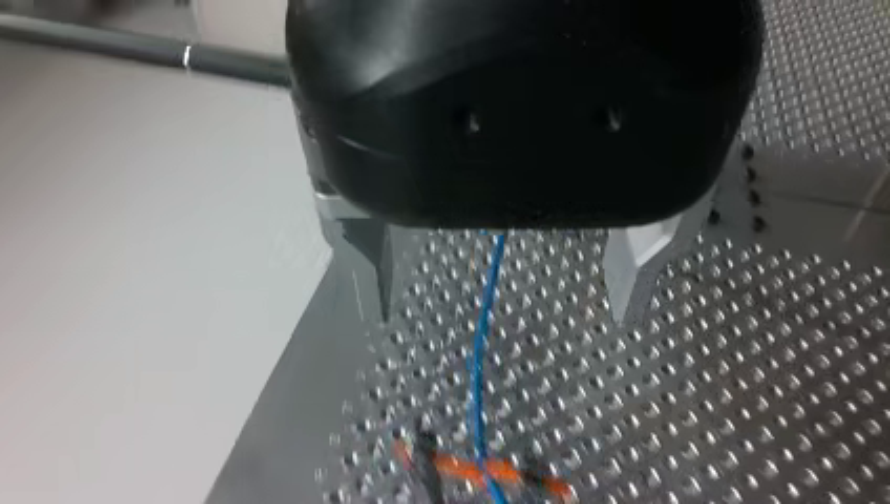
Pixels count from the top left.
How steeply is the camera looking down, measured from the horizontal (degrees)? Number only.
44
